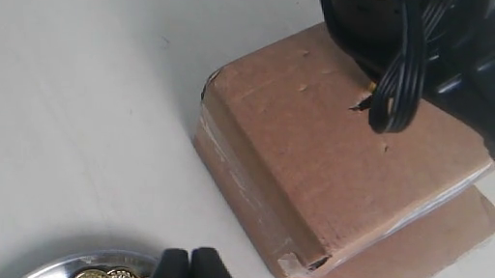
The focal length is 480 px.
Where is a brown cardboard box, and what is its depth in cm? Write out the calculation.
Position in the image: (317, 187)
Endpoints: (278, 42), (392, 232)
Span in pixels = √((392 − 278)² + (232 − 42)²) = 222 px
Real span ≈ 14.0 cm
Depth = focal length × real span / span in pixels = 480 × 14.0 / 222 = 30.3 cm
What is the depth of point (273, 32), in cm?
45.5
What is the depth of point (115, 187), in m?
0.377
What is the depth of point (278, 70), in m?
0.312
